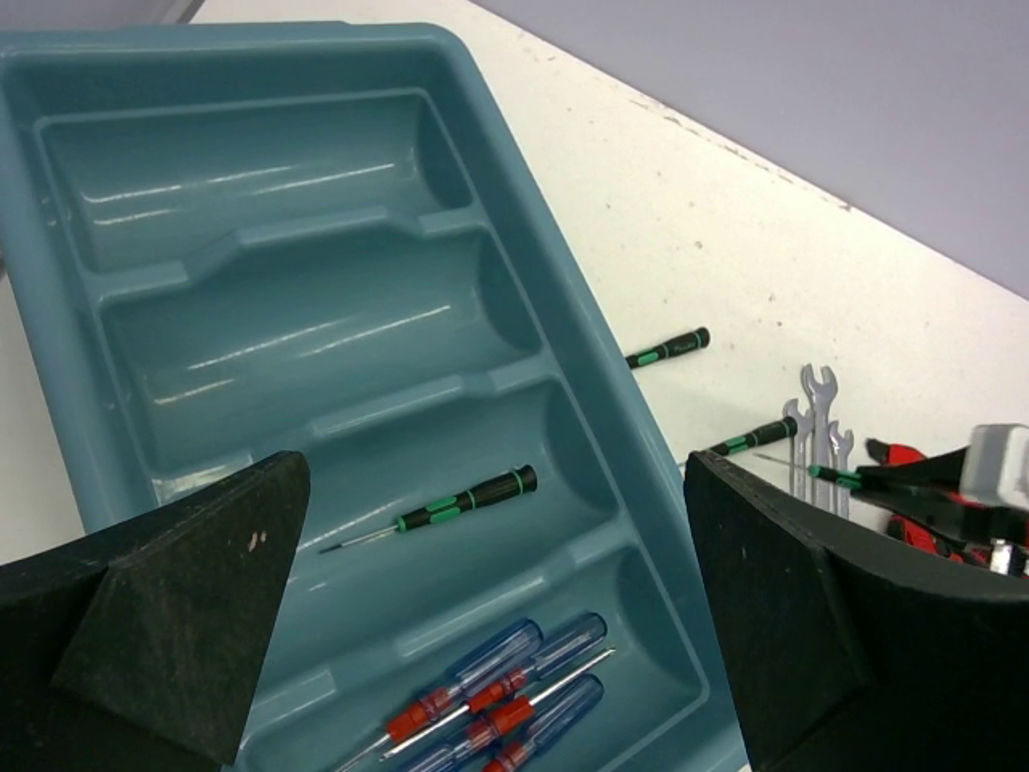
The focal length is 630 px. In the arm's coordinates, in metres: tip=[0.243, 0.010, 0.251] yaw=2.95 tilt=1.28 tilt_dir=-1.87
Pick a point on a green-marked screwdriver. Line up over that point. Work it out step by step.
Green-marked screwdriver: pixel (520, 481)
Spot straight below the gripper: (355, 571)
Offset right in the picture ~ 0.102 m
Offset up in the picture ~ 0.062 m
Picture right, in the arm's axes = (cos(yaw), sin(yaw)) = (cos(2.95), sin(2.95)) = (-0.982, 0.190)
Picture up, in the arm's axes = (-sin(yaw), cos(yaw)) = (-0.190, -0.982)
Move = offset right * picture right + offset up * picture up = 0.102 * (-0.982, 0.190) + 0.062 * (-0.190, -0.982) = (-0.112, -0.042) m
New position = tip + move = (0.243, 0.010) + (-0.112, -0.042) = (0.131, -0.032) m
Length of the move = sqrt((-0.112)**2 + (-0.042)**2) = 0.120 m
Lined up before the move (within 0.02 m)? 0.120 >= 0.02, so no
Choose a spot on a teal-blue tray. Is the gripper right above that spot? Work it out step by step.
Teal-blue tray: pixel (283, 240)
Spot straight below the gripper: (355, 571)
Offset right in the picture ~ -0.066 m
Offset up in the picture ~ 0.179 m
Picture right, in the arm's axes = (cos(yaw), sin(yaw)) = (cos(2.95), sin(2.95)) = (-0.982, 0.190)
Picture up, in the arm's axes = (-sin(yaw), cos(yaw)) = (-0.190, -0.982)
Move = offset right * picture right + offset up * picture up = -0.066 * (-0.982, 0.190) + 0.179 * (-0.190, -0.982) = (0.031, -0.188) m
New position = tip + move = (0.243, 0.010) + (0.031, -0.188) = (0.274, -0.178) m
Length of the move = sqrt(0.031**2 + (-0.188)**2) = 0.191 m
Lined up (within 0.02 m)? 0.191 >= 0.02, so no
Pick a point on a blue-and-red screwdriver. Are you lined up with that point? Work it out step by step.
Blue-and-red screwdriver: pixel (584, 634)
Spot straight below the gripper: (355, 571)
Offset right in the picture ~ 0.147 m
Offset up in the picture ~ -0.036 m
Picture right, in the arm's axes = (cos(yaw), sin(yaw)) = (cos(2.95), sin(2.95)) = (-0.982, 0.190)
Picture up, in the arm's axes = (-sin(yaw), cos(yaw)) = (-0.190, -0.982)
Move = offset right * picture right + offset up * picture up = 0.147 * (-0.982, 0.190) + (-0.036) * (-0.190, -0.982) = (-0.138, 0.063) m
New position = tip + move = (0.243, 0.010) + (-0.138, 0.063) = (0.105, 0.073) m
Length of the move = sqrt((-0.138)**2 + 0.063**2) = 0.152 m
Lined up (within 0.02 m)? 0.152 >= 0.02, so no
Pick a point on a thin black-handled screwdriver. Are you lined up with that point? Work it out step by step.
Thin black-handled screwdriver: pixel (698, 338)
Spot straight below the gripper: (355, 571)
Offset right in the picture ~ 0.268 m
Offset up in the picture ~ 0.202 m
Picture right, in the arm's axes = (cos(yaw), sin(yaw)) = (cos(2.95), sin(2.95)) = (-0.982, 0.190)
Picture up, in the arm's axes = (-sin(yaw), cos(yaw)) = (-0.190, -0.982)
Move = offset right * picture right + offset up * picture up = 0.268 * (-0.982, 0.190) + 0.202 * (-0.190, -0.982) = (-0.302, -0.147) m
New position = tip + move = (0.243, 0.010) + (-0.302, -0.147) = (-0.059, -0.137) m
Length of the move = sqrt((-0.302)**2 + (-0.147)**2) = 0.336 m
Lined up (within 0.02 m)? 0.336 >= 0.02, so no
